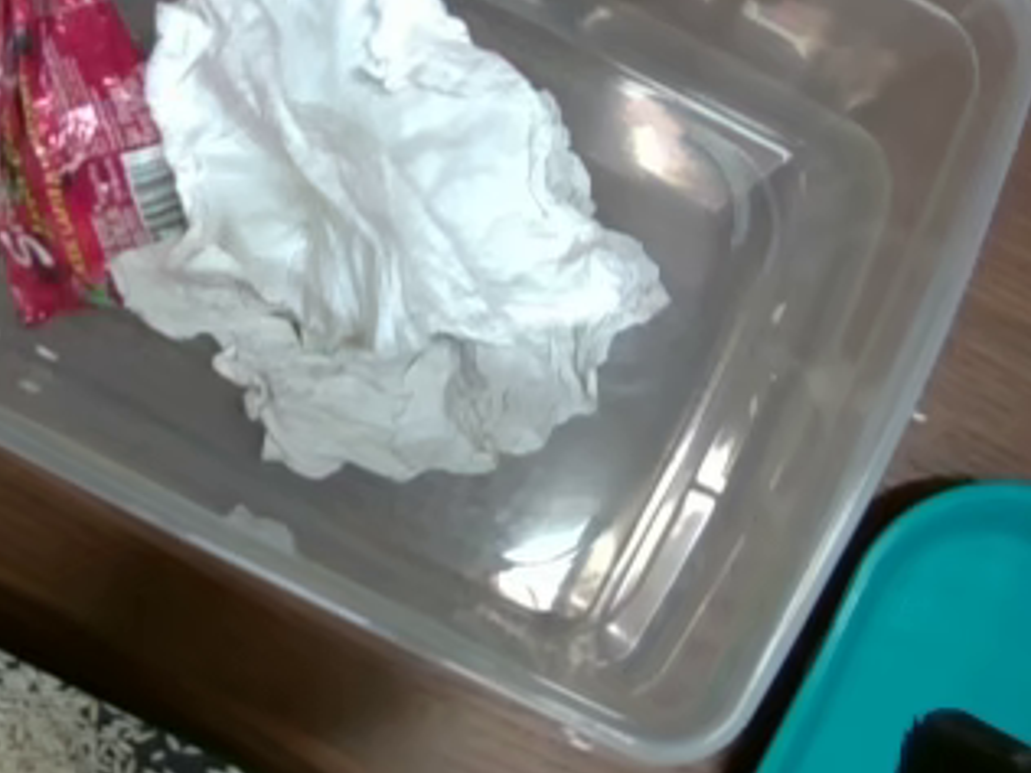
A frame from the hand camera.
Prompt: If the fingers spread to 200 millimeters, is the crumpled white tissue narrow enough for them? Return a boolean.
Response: true

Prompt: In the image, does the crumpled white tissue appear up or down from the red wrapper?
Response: down

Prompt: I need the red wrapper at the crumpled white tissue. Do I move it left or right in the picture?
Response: right

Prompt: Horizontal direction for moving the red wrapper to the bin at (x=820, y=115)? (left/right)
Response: right

